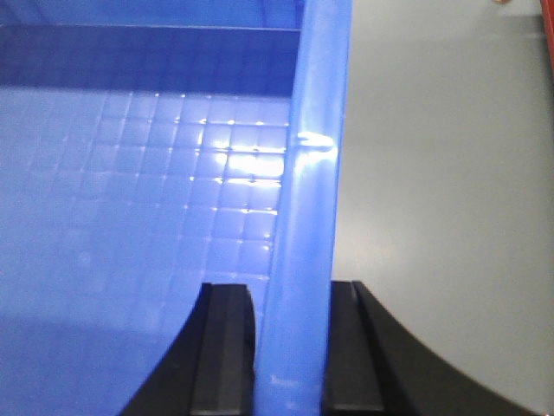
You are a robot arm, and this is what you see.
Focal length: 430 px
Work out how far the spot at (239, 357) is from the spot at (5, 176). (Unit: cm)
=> 29.9 centimetres
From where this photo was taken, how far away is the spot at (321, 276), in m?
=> 0.115 metres
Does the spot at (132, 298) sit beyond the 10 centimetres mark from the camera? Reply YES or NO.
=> YES
